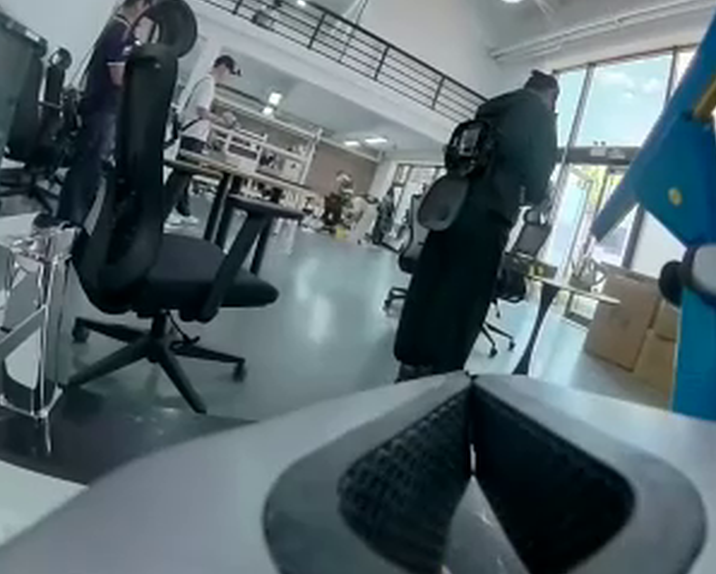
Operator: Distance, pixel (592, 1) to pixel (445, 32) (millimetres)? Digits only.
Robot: 2712
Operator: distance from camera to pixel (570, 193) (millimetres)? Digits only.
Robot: 4803
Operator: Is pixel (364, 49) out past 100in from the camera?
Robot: Yes
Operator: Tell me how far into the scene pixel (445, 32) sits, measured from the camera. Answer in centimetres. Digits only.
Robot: 536.6
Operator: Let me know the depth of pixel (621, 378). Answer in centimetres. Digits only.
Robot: 270.9
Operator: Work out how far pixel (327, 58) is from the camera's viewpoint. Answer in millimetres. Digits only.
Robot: 4933
